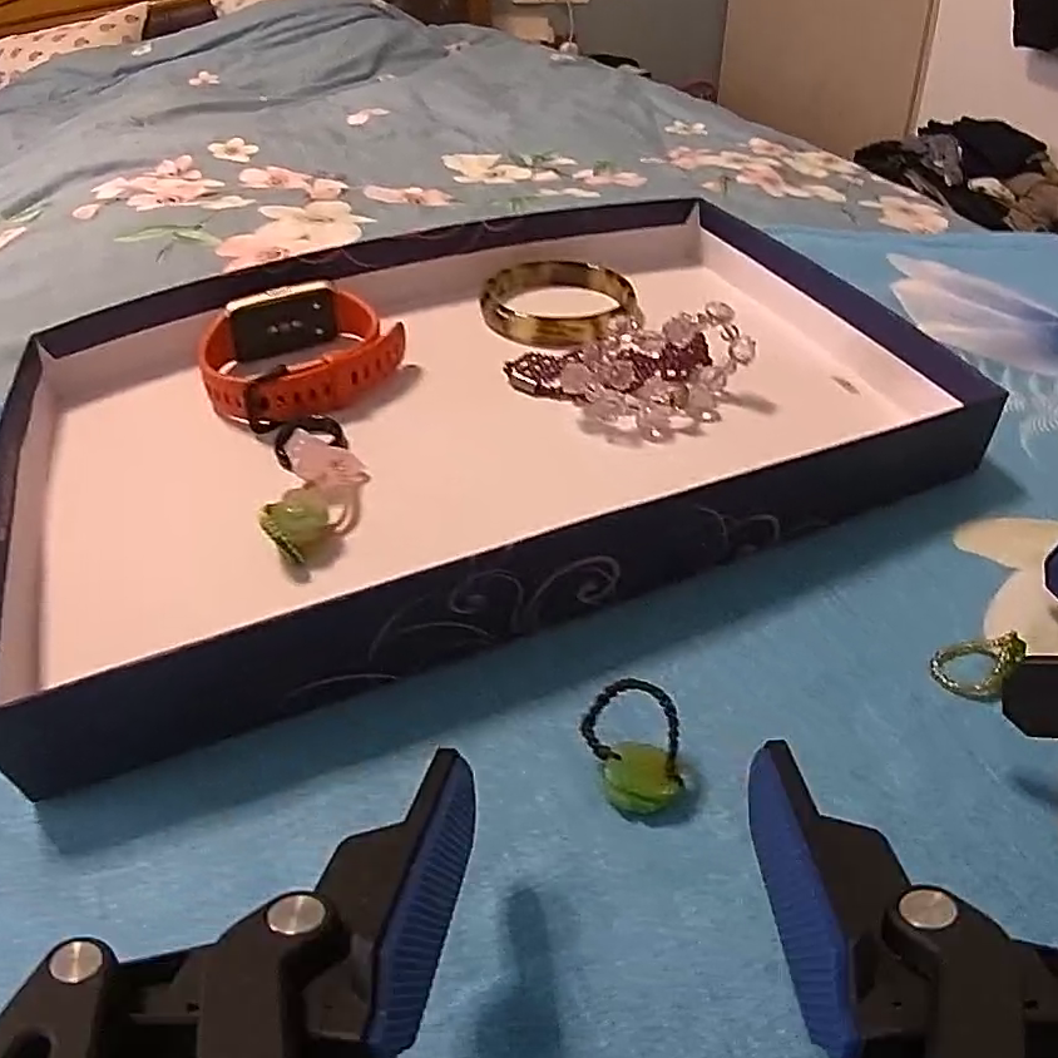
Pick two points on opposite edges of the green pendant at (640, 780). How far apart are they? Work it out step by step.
Actual span ≈ 1.5 cm
Edge pixels: (618, 747), (660, 810)
Span in pixels = √((660 − 618)² + (810 − 747)²) = 76 px
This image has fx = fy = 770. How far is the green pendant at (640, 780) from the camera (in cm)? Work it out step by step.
Depth = focal length × actual span ÷ span in pixels = 770 × 1.5 ÷ 76 = 15.2 cm
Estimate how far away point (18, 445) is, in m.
0.19
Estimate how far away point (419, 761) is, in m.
0.15
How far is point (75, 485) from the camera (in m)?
0.21
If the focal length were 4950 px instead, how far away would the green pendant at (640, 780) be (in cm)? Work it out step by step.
Depth = focal length × actual span ÷ span in pixels = 4950 × 1.5 ÷ 76 = 97.7 cm
